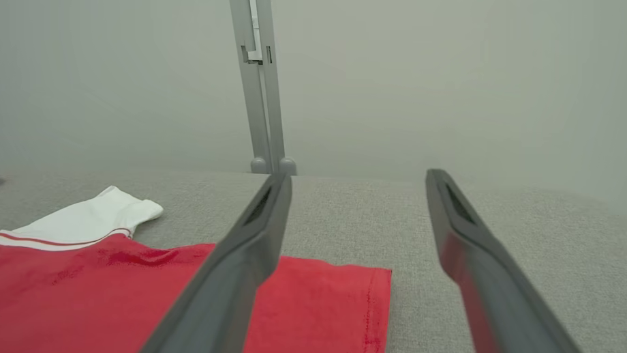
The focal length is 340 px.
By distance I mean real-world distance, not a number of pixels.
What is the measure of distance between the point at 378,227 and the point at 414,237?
0.041 metres

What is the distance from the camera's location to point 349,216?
0.396 m

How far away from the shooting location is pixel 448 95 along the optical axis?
0.682 metres

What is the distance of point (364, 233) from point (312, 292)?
10.1cm

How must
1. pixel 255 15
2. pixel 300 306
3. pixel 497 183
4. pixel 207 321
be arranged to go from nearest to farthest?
1. pixel 207 321
2. pixel 300 306
3. pixel 255 15
4. pixel 497 183

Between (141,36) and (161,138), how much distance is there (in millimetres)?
241

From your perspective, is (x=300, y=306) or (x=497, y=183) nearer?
(x=300, y=306)

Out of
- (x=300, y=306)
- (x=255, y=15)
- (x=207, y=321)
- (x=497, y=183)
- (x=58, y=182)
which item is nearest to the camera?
(x=207, y=321)

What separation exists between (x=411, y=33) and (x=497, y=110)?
0.823 feet

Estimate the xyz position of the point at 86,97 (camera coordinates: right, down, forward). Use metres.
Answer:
(-0.542, -0.190, 0.832)

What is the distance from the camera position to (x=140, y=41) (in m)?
0.743

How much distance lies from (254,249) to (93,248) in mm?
331

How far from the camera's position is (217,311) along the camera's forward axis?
0.068 m

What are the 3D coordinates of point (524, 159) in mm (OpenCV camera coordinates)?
(480, -37, 721)

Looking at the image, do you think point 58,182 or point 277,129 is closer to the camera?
point 58,182

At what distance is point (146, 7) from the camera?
70.4 cm

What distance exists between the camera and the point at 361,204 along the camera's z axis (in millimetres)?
419

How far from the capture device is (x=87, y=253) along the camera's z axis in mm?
342

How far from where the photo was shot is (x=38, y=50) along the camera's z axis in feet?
2.594

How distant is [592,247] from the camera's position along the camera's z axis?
33.4 centimetres

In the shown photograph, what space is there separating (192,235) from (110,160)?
676mm

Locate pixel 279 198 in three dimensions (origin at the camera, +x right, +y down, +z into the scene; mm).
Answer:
(-10, 6, 99)

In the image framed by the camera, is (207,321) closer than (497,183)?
Yes
